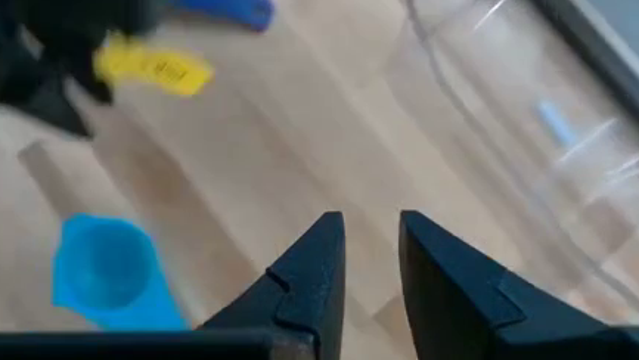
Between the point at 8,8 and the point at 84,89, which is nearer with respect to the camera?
the point at 8,8

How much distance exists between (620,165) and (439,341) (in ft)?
1.27

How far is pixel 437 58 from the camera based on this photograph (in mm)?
390

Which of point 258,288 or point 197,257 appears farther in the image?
point 197,257

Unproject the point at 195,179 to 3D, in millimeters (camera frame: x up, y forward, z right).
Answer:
(1, 355, -91)

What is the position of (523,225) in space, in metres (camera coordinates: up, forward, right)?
(-0.035, 0.374, 0.159)

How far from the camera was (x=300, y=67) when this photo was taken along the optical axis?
37.7 centimetres

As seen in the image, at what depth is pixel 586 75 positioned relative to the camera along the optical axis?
39.9 cm

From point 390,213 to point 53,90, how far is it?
0.24 meters

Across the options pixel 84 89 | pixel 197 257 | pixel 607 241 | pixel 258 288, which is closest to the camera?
pixel 258 288

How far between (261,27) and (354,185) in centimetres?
14.4

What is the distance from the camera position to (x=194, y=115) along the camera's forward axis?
36.2 centimetres

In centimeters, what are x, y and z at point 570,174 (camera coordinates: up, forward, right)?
(0.4, 38.4, 20.4)

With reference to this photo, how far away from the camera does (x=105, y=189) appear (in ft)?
1.14

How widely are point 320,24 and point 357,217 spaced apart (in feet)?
0.52

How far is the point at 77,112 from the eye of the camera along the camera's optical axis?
0.24 meters

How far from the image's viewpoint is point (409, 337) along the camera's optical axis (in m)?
0.35

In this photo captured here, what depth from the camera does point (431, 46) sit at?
0.39 metres

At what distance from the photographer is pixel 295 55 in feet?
1.24

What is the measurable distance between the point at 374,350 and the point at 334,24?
25.3 centimetres

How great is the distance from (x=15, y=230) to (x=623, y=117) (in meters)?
0.48

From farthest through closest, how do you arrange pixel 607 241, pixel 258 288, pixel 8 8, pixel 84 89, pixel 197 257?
pixel 607 241
pixel 197 257
pixel 84 89
pixel 8 8
pixel 258 288

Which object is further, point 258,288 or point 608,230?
point 608,230
